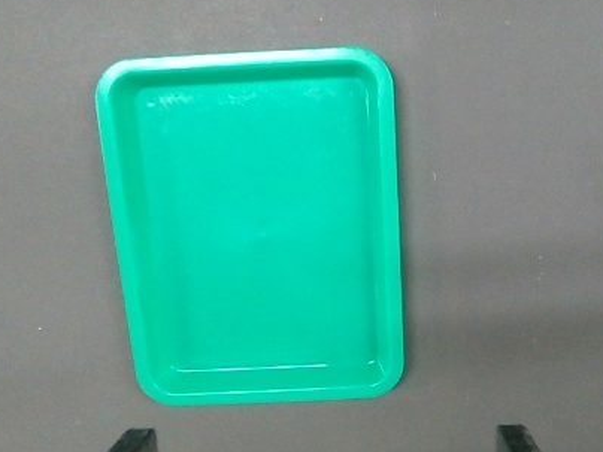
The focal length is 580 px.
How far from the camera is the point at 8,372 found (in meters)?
0.63

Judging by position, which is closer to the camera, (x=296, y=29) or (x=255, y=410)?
(x=296, y=29)

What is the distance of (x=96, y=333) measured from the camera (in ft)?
2.00

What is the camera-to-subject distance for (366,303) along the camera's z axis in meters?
0.57

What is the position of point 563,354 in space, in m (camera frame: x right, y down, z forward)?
(0.268, 0.131, 0.561)

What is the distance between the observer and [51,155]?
580 millimetres

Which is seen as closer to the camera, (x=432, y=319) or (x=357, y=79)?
(x=357, y=79)

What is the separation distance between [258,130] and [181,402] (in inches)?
10.90

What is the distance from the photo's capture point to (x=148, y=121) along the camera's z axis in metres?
0.56

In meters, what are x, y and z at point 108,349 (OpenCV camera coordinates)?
(-0.196, 0.128, 0.612)

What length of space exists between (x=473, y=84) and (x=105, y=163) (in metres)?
0.34

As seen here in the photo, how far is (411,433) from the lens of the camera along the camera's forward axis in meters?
0.59

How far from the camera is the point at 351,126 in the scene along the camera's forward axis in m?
0.54

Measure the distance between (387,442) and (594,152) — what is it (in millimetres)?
361

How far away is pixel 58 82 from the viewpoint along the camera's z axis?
566 mm

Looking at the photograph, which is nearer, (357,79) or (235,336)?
(357,79)

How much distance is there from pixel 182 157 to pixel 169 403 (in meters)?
0.24

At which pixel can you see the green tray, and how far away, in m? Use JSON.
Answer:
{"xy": [250, 226], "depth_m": 0.570}
